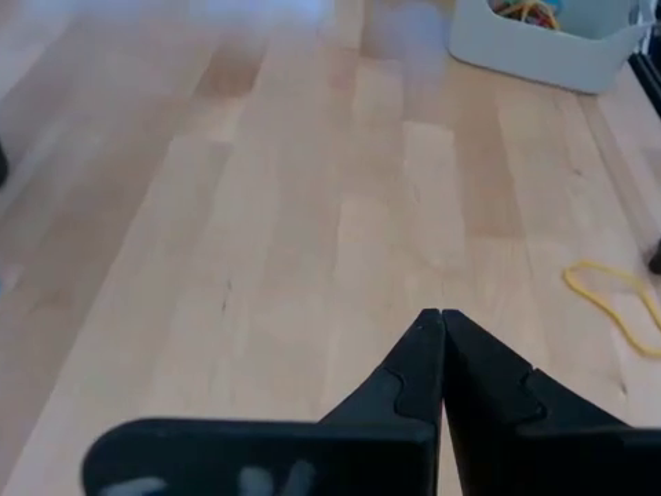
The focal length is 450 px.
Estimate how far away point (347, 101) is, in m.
0.41
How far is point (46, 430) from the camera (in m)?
0.22
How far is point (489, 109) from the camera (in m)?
0.44
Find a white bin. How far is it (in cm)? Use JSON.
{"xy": [572, 57], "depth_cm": 44.9}
